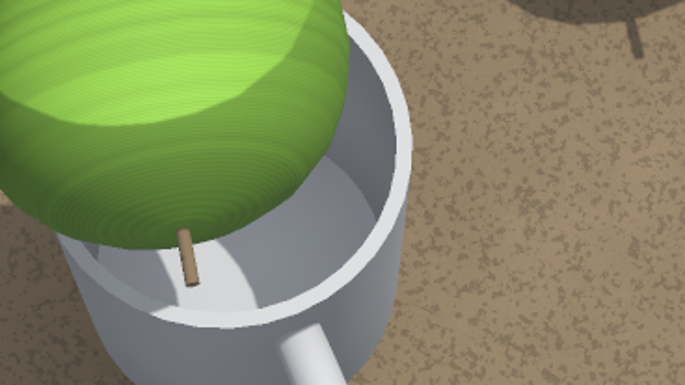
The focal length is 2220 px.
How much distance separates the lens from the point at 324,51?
0.38 m

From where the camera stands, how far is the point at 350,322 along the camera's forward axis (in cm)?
44.9

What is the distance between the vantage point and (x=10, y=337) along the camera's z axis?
506 millimetres

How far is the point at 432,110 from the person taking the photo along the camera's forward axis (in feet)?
1.72

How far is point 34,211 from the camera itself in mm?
386

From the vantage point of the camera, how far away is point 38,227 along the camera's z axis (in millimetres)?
514

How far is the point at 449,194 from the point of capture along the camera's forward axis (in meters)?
0.52

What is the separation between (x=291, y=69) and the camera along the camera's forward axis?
0.37m

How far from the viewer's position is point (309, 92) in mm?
378
